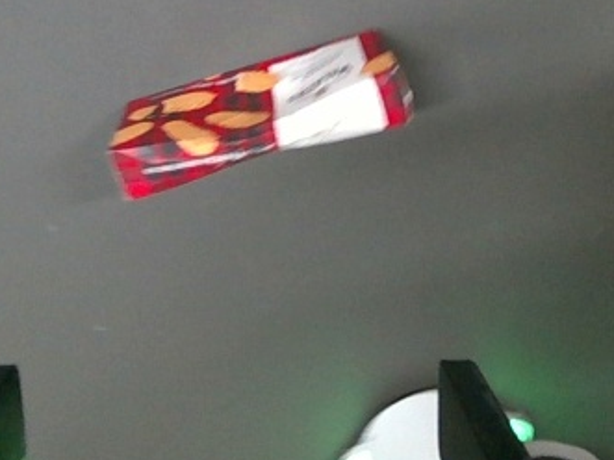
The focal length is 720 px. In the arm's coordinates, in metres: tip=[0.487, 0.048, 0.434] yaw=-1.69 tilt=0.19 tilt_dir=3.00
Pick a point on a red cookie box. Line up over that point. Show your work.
Red cookie box: at (258, 114)
Going straight down, the gripper lands at: (261, 14)
Error right in the picture ≈ -0.001 m
Error up in the picture ≈ -0.058 m
Picture right, in the arm's axes = (cos(yaw), sin(yaw)) = (cos(-1.69), sin(-1.69)) = (-0.119, -0.993)
Picture up, in the arm's axes = (-sin(yaw), cos(yaw)) = (0.993, -0.119)
Move = error right · picture right + error up · picture up = -0.001 · (-0.119, -0.993) + (-0.058) · (0.993, -0.119) = (-0.057, 0.008) m
New position = tip + move = (0.487, 0.048) + (-0.057, 0.008) = (0.430, 0.056) m
Distance to move = √((-0.057)² + 0.008²) = 0.058 m
Already lined up (within 0.02 m)? 0.058 ≥ 0.02, so no
